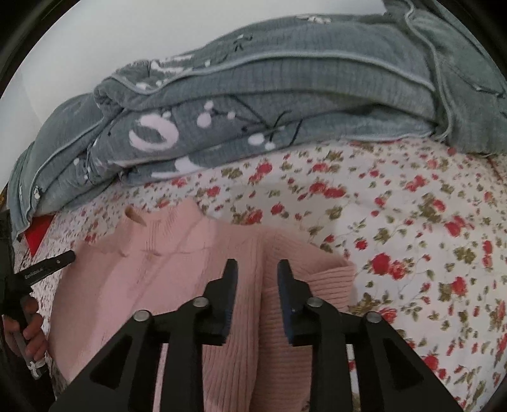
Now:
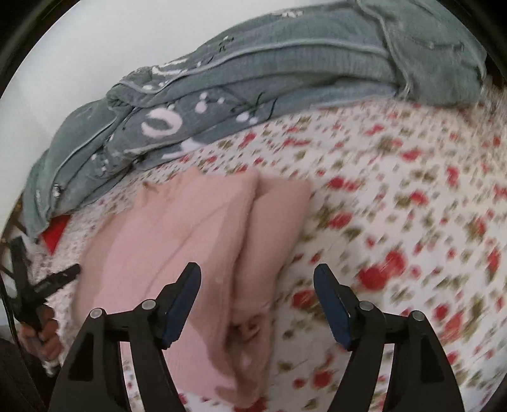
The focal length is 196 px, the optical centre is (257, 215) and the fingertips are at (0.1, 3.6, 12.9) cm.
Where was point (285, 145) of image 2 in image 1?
[313, 191]
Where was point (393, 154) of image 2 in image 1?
[438, 221]
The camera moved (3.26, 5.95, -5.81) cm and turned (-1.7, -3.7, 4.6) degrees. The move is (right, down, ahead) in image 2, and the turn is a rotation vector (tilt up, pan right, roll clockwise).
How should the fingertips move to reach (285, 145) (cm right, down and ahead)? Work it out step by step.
Match in image 1: (313, 191)
Lens distortion: small
Corrected for the turn = (313, 191) rotated by (1.7, 3.7, -4.6) degrees = (325, 179)
Disparity in x = 325 − 285 = 40 px
Pixels from centre = 325 − 257 = 68 px
Depth = (focal length × move right − pixels from centre × move ahead) ÷ disparity = (196 × 3.26 − 68 × (-5.81)) ÷ 40 = (638.96 − (-395.08)) ÷ 40 = 1034.04 ÷ 40 = 25.9 cm
Right of the camera ≈ 3.8 cm
Down from the camera ≈ -9.7 cm
Offset = (right, down, depth) − fingertips = (3.8, -9.7, 25.9) − (0.1, 3.6, 12.9) = (3.7, -13.3, 13.0) cm
Would closing now pinch that exact spot? no
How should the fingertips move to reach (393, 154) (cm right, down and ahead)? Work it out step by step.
Match in image 1: (438, 221)
Lens distortion: too large to triangulate
Estimated depth ≈ 18.0 cm
Right of the camera ≈ 15.9 cm
Down from the camera ≈ -7.2 cm
Offset = (right, down, depth) − fingertips = (15.9, -7.2, 18.0) − (0.1, 3.6, 12.9) = (15.8, -10.8, 5.1) cm
Would closing now pinch that exact spot? no
